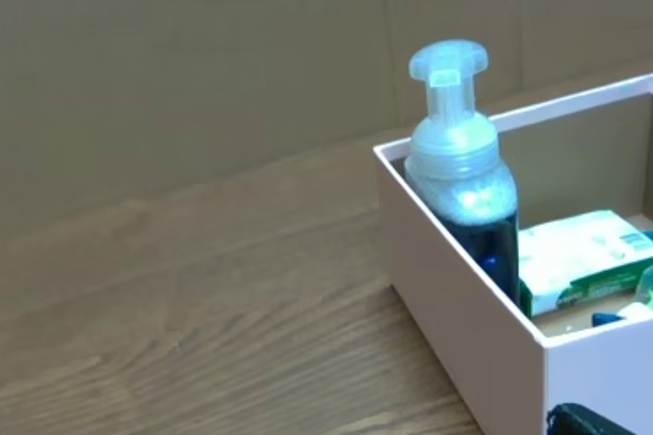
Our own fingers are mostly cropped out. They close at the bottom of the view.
[request] Camera view: the bottle at (460, 177) left or right of the gripper?
[reply] right
[request] Relative to the gripper, is the white cap at (455, 133) on the left? True or false?
[reply] false
[request] Measured only along the gripper's pointing direction, how far away from the fingertips is the bottle at (460, 177) (cm)? Just the number.
[reply] 18.8
[request] how far do the fingers have to go forward to get to the white cap at (455, 133)
Measure in cm. Just the number.
[reply] 19.6
